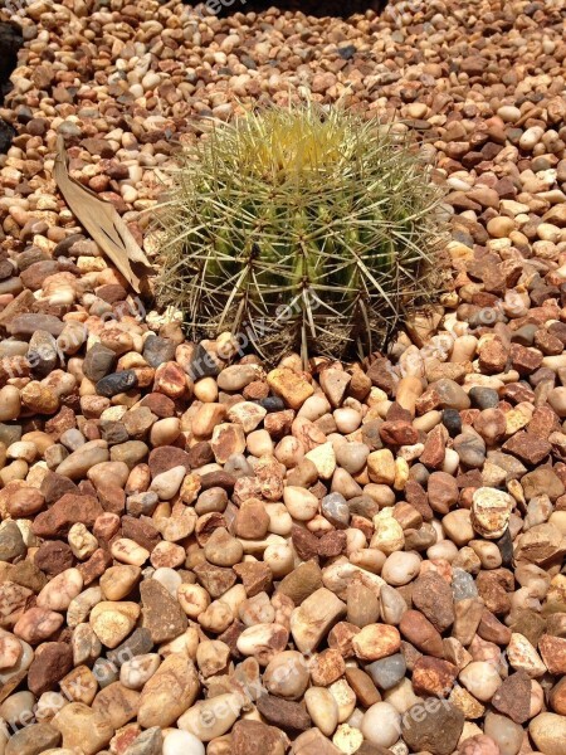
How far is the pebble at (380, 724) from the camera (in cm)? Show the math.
Endpoints: (383, 701), (383, 747)
Actual size ≈ 2.6 cm
Size in pixels = 747 - 701 = 46 px
Focal length ≈ 710 px
Distance from the camera = focal length · actual size / size in pixels = 710 · 2.6 / 46 = 40.1 cm
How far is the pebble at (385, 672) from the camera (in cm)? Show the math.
Endpoints: (365, 671), (404, 656)
Actual size ≈ 2.4 cm
Size in pixels = √((404 - 365)² + (671 - 656)²) = 42 px
Distance from the camera = focal length · actual size / size in pixels = 710 · 2.4 / 42 = 40.6 cm
